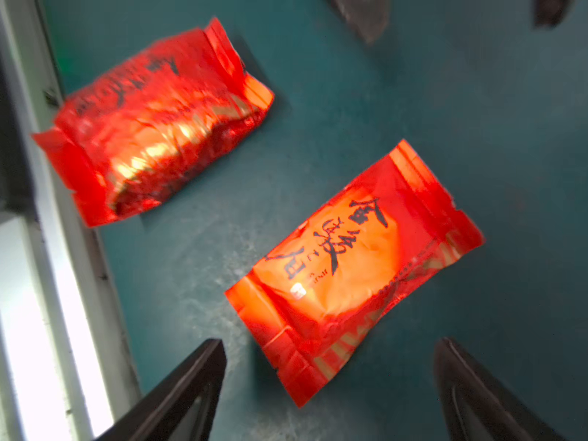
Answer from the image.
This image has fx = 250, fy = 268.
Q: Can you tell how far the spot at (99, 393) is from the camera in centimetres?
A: 13.1
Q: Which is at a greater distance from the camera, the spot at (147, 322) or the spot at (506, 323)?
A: spot at (147, 322)
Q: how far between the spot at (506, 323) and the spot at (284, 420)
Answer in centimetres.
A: 11.4
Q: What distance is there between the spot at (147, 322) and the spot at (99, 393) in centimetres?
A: 3.5
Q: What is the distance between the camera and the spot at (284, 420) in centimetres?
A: 11.7
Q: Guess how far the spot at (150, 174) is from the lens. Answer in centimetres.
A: 11.7
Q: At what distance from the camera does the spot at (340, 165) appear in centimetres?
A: 13.1
